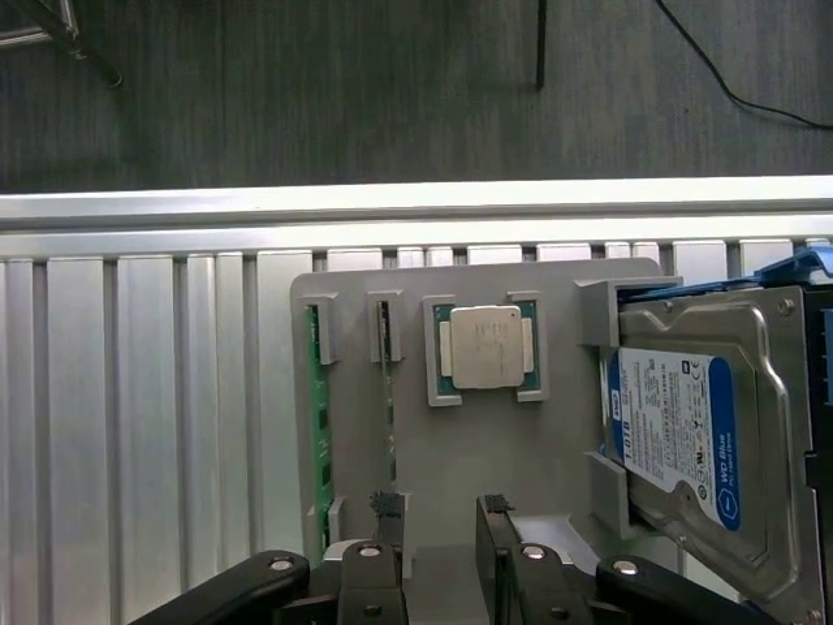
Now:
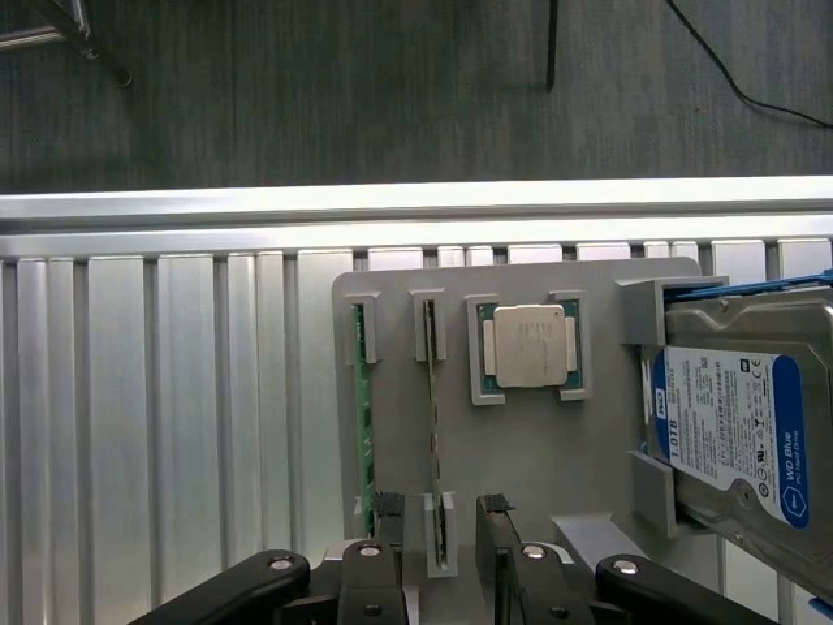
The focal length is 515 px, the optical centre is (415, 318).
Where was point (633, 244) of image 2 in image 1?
[594, 244]
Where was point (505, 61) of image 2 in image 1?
[495, 62]
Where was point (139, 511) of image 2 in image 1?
[98, 512]
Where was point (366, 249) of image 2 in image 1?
[326, 250]
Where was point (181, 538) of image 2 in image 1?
[140, 539]
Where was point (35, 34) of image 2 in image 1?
[23, 35]
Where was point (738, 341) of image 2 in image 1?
[681, 343]
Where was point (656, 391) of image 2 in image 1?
[612, 392]
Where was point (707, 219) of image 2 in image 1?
[670, 220]
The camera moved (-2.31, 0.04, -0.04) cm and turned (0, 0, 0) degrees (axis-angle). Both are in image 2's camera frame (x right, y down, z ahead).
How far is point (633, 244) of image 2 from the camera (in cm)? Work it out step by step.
Match in image 1: (594, 244)
Lens distortion: small
With the camera's turn undone = (594, 244) rotated by (0, 0, 0) degrees = (594, 244)
Parallax in x = 594 - 633 = -39 px
Pixels from centre = 594 - 415 = 179 px
Depth = (focal length * move right - pixels from centre * move ahead) / parallax = (515 * (-2.31) - 179 * (-0.04)) / (-39) = (-1189.65 - (-7.16)) / (-39) = -1182.49 / (-39) = 30.3 cm
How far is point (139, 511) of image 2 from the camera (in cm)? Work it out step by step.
Match in image 1: (98, 512)
Lens distortion: small
With the camera's turn undone = (98, 512) rotated by (0, 0, 0) degrees = (98, 512)
Parallax in x = 98 - 139 = -41 px
Pixels from centre = 98 - 415 = -317 px
Depth = (focal length * move right - pixels from centre * move ahead) / parallax = (515 * (-2.31) - (-317) * (-0.04)) / (-41) = (-1189.65 - 12.68) / (-41) = -1202.33 / (-41) = 29.3 cm
